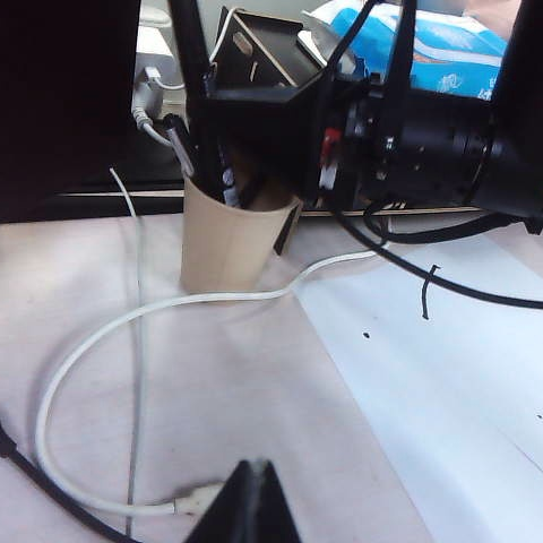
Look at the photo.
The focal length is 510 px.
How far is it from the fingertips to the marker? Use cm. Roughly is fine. 23 cm
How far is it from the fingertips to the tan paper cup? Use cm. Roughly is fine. 24 cm
